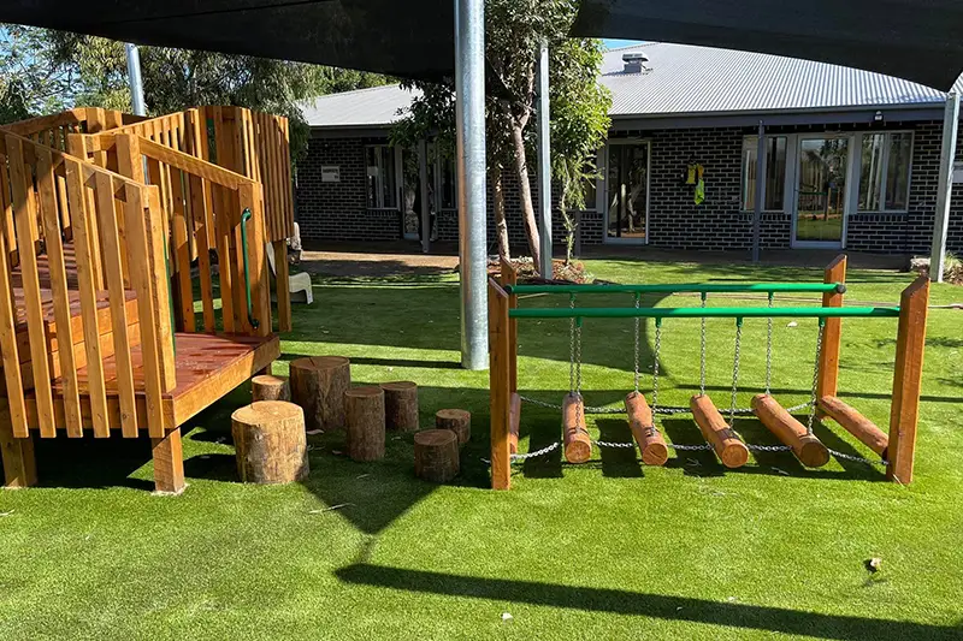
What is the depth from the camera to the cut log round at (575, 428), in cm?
418.0
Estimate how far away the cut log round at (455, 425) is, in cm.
474.2
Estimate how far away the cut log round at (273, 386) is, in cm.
502.0
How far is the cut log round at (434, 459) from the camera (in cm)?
425.4
